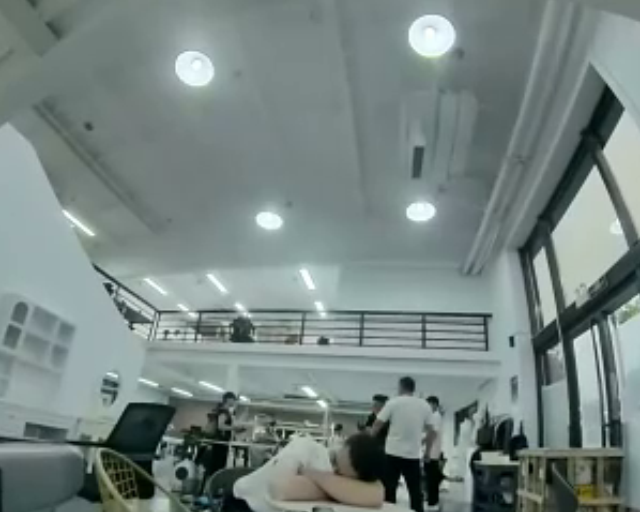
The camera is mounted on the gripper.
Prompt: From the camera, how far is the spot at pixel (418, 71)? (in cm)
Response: 414.2 cm.

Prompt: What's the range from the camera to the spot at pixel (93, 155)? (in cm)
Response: 554.3 cm.

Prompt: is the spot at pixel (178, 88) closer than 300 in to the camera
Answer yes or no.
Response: Yes.

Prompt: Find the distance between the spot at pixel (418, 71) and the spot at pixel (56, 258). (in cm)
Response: 504.1 cm.

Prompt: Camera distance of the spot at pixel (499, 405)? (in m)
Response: 4.511 m.

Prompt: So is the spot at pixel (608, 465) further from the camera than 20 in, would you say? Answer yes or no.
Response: Yes.

